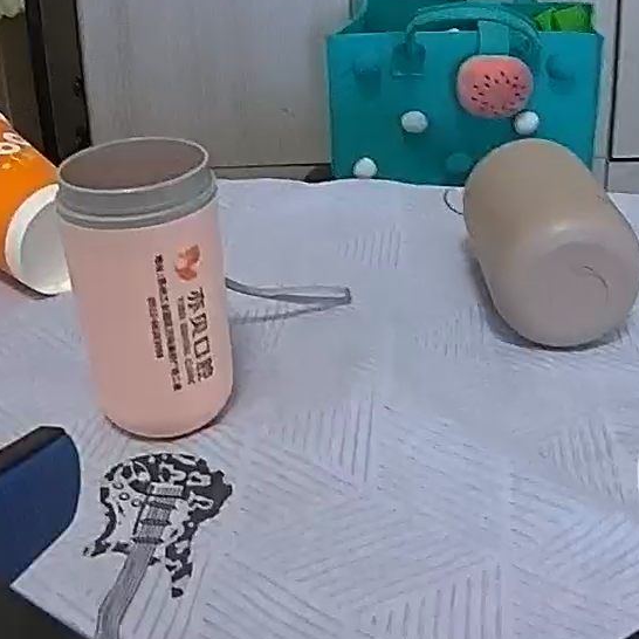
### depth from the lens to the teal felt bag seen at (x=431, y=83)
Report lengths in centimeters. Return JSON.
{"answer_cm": 93.4}

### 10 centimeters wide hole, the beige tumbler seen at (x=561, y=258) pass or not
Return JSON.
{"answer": true}

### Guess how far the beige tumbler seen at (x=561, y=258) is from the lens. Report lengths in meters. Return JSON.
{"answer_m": 0.394}

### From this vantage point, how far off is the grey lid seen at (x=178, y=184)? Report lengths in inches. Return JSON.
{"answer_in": 12.1}

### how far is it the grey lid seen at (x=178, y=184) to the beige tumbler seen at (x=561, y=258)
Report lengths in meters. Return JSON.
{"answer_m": 0.182}

